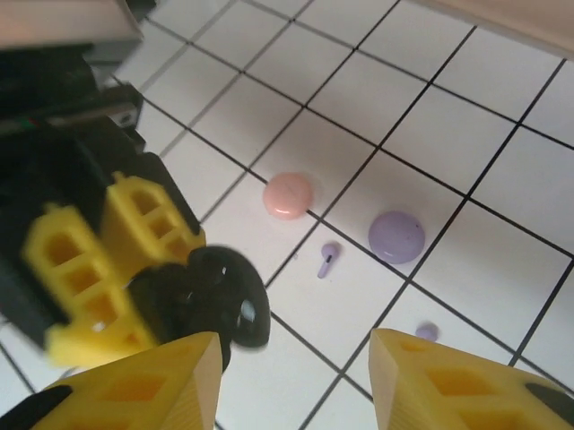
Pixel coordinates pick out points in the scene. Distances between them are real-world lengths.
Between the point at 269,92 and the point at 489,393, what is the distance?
16.04 inches

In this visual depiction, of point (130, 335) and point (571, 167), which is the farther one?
point (571, 167)

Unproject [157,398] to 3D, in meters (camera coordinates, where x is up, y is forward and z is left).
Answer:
(-0.031, 0.061, 0.022)

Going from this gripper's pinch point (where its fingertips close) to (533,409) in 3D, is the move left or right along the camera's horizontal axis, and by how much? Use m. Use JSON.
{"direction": "right", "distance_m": 0.037}

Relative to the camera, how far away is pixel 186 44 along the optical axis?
47.7 centimetres

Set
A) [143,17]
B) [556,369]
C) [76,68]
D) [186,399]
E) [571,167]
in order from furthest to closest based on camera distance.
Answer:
[143,17], [571,167], [556,369], [76,68], [186,399]

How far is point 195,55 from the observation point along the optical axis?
46.7 cm

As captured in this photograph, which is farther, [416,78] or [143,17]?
[143,17]

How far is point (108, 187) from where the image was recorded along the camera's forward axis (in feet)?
0.415

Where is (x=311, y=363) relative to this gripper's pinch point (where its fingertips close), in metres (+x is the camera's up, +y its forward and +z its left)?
(-0.090, 0.211, -0.019)

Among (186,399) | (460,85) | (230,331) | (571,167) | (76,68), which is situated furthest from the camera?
(460,85)

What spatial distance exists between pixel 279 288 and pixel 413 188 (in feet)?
0.536

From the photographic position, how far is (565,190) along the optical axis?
0.323 meters

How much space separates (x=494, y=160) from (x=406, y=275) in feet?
0.486

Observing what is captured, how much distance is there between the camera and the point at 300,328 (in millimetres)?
317

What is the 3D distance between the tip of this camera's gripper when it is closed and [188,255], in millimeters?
61

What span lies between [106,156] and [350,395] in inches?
10.33

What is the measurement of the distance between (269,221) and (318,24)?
273 mm

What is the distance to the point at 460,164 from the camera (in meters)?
0.350

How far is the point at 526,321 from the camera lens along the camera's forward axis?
0.290 meters

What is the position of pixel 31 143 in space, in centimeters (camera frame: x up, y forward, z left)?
(2.4, 11.4, 8.3)

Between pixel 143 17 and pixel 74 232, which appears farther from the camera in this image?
pixel 143 17

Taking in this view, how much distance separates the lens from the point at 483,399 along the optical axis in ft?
0.191

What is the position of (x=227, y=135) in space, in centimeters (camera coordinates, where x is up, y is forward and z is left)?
(9.6, 40.9, 6.9)

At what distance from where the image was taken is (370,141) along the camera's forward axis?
0.375 m

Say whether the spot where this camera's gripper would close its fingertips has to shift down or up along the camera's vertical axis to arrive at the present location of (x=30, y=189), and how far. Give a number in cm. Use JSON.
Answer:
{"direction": "up", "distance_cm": 4.4}

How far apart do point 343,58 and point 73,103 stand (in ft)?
1.187
